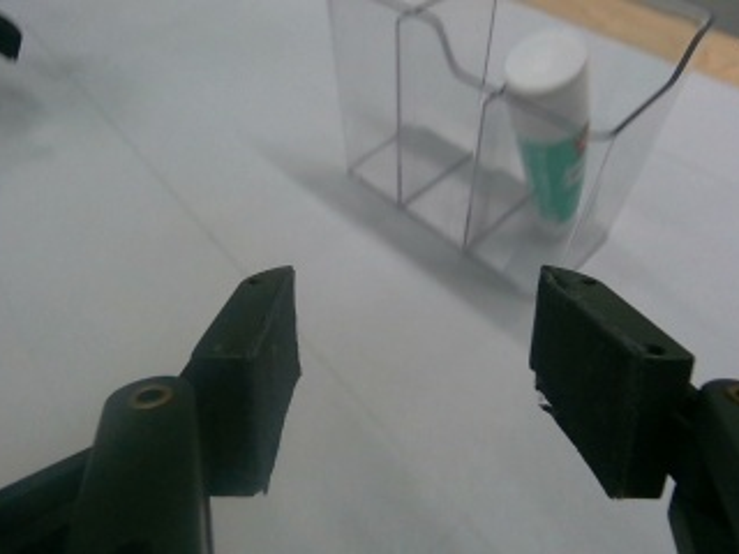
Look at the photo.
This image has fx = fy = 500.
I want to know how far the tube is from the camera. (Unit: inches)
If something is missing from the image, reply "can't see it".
about 6.5 inches
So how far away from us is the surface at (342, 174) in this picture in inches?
about 10.9 inches
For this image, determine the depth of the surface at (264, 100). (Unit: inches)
about 12.7 inches
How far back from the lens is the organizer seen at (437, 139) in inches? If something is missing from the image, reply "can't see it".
about 8.2 inches
